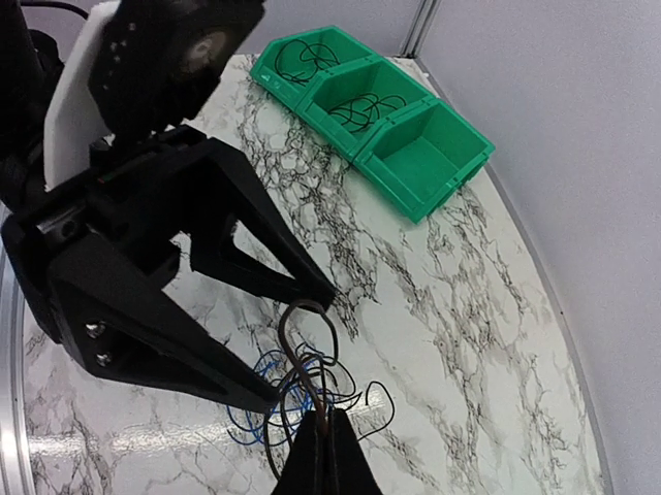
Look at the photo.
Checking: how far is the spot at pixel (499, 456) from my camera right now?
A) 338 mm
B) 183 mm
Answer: A)
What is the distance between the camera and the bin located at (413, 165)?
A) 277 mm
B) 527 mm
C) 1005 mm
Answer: B)
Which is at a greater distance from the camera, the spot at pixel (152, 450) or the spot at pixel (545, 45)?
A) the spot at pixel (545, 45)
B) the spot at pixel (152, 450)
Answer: A)
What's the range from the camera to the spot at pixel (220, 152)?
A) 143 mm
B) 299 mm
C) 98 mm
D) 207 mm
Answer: A)
